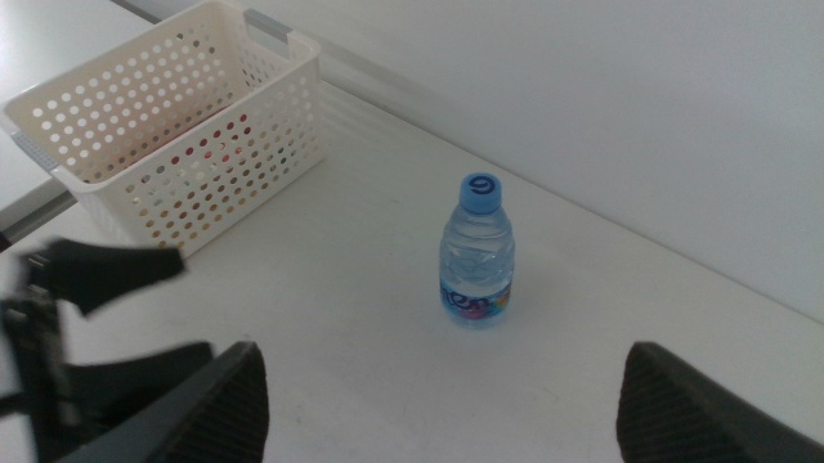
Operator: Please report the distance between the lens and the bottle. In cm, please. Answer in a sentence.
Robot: Seen from the camera, the bottle lies at a depth of 45.5 cm.
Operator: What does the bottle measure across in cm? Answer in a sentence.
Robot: The estimated width of the bottle is 6.0 cm.
